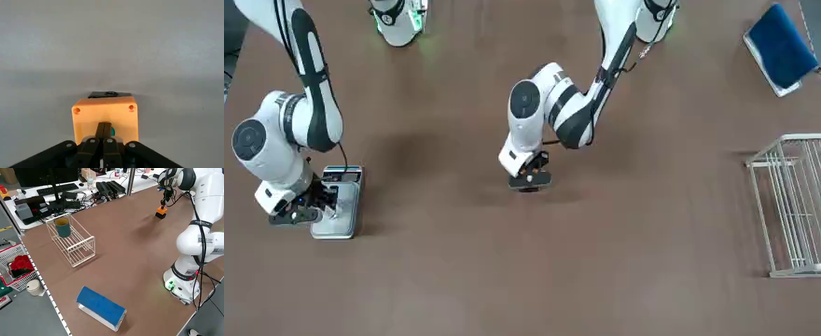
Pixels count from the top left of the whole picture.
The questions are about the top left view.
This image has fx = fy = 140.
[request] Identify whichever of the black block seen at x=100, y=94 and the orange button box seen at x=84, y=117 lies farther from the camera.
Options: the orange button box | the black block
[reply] the black block
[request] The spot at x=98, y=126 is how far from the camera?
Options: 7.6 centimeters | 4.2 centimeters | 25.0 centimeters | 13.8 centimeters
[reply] 13.8 centimeters
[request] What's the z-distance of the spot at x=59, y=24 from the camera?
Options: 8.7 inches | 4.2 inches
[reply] 8.7 inches
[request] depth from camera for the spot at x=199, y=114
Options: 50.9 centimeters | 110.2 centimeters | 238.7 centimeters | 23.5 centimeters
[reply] 23.5 centimeters
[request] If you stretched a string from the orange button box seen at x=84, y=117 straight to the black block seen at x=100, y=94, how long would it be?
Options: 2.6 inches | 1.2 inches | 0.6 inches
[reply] 2.6 inches
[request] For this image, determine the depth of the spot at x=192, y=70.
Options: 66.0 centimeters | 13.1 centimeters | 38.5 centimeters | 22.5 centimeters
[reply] 22.5 centimeters
